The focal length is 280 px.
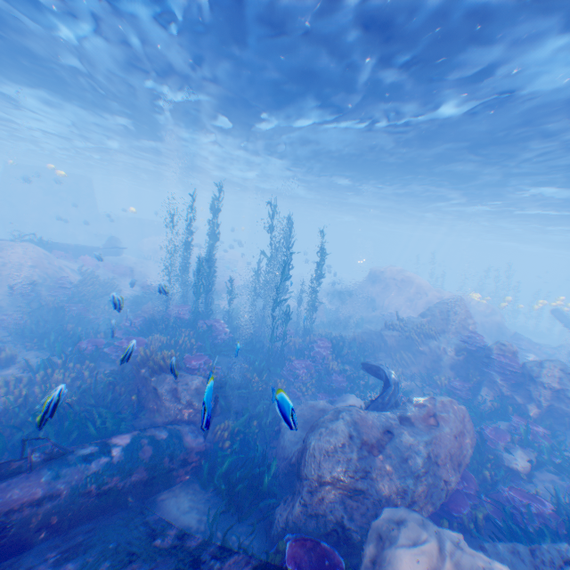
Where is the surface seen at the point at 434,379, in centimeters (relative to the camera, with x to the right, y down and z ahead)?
(691, 439, 1320)

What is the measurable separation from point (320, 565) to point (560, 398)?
1107cm

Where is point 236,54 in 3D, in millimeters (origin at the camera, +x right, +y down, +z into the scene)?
(-1800, -8539, 10570)

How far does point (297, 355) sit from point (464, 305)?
32.3 feet

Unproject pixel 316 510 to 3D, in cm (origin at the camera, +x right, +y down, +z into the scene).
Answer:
(69, 489, 618)

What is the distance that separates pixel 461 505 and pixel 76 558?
873 centimetres

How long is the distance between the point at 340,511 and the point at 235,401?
6.13 m

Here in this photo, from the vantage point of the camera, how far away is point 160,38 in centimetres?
1034

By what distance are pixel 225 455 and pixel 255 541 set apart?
1.96m

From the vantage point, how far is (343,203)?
38625 millimetres

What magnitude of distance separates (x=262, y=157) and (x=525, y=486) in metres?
23.8

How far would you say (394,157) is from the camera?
18438mm

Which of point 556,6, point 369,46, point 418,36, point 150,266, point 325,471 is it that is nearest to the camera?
point 325,471

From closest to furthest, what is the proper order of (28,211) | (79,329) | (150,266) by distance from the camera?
(79,329) < (150,266) < (28,211)

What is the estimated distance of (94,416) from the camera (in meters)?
7.92

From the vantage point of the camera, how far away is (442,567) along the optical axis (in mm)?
4211

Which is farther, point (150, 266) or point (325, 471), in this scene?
point (150, 266)

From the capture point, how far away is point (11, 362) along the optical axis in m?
11.0

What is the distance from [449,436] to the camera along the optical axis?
7961 millimetres

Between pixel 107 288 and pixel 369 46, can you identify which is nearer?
pixel 369 46

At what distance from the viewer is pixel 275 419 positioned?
10523 millimetres

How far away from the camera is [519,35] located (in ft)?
25.6

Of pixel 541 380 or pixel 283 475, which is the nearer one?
pixel 283 475
